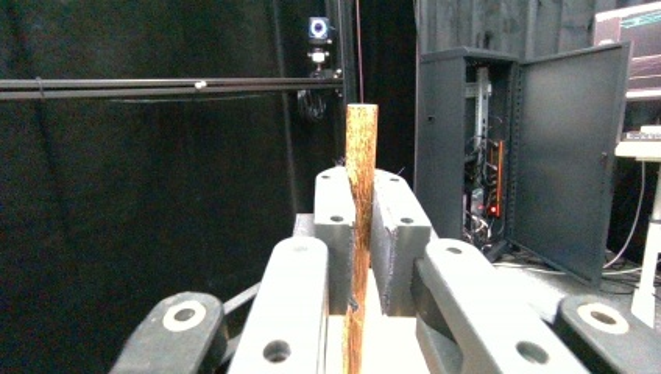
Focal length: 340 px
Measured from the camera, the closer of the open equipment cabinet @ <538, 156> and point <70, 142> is point <70, 142>.
